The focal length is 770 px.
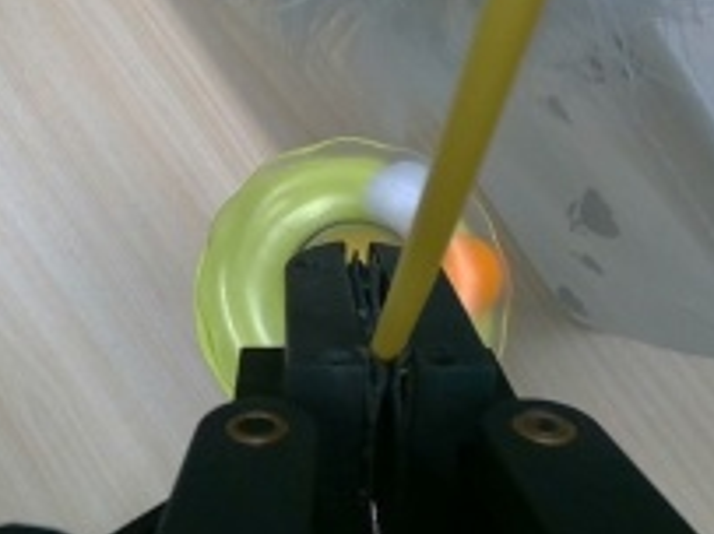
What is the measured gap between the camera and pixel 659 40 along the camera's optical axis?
0.182 metres

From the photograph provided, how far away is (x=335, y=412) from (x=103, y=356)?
31.3cm

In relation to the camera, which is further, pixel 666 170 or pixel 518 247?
pixel 518 247

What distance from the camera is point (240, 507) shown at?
0.205 feet

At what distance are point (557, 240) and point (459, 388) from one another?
9.98 inches

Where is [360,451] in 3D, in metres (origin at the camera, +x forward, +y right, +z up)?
(0.086, 0.000, -0.021)

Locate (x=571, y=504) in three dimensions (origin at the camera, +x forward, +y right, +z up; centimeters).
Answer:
(6.4, 1.7, -1.9)

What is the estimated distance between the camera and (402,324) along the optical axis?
3.41 inches

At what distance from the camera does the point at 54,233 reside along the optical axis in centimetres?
36.9

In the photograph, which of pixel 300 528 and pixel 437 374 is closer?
pixel 300 528

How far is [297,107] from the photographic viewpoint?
37.5 centimetres

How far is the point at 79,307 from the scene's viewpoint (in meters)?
0.370

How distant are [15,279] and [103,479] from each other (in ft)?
0.358

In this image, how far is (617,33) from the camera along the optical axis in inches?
7.60

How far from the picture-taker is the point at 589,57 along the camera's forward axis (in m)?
0.210

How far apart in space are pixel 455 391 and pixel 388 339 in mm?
10

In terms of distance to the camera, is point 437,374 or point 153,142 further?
point 153,142
